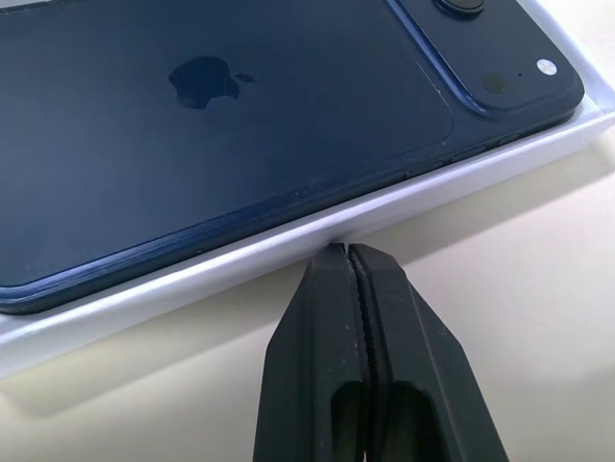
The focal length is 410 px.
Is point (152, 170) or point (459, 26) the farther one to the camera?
point (459, 26)

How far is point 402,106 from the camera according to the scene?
0.335ft

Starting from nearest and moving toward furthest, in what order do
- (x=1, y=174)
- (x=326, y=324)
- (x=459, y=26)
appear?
(x=326, y=324) < (x=1, y=174) < (x=459, y=26)

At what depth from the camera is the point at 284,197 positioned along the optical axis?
8.7 centimetres

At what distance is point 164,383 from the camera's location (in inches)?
3.80

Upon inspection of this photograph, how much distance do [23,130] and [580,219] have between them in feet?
0.51

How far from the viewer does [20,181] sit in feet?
0.28

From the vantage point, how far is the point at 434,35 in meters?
0.12

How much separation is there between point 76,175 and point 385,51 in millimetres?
83

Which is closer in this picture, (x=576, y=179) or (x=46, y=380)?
(x=46, y=380)

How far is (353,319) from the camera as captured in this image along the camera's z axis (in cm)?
6.5

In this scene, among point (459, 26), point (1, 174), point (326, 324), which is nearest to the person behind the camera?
point (326, 324)

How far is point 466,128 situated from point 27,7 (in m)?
0.12

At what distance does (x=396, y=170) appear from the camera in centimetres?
9.4

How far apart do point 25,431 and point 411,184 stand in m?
0.10

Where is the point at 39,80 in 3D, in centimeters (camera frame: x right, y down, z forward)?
(-6.4, -3.6, 9.7)

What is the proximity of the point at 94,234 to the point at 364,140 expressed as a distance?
61mm

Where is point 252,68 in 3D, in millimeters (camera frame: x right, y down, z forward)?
(-14, -41, 103)

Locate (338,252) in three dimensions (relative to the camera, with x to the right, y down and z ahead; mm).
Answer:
(6, 4, 81)

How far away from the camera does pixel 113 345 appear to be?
97 mm

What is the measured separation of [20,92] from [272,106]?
5.9cm

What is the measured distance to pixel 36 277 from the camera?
0.251ft
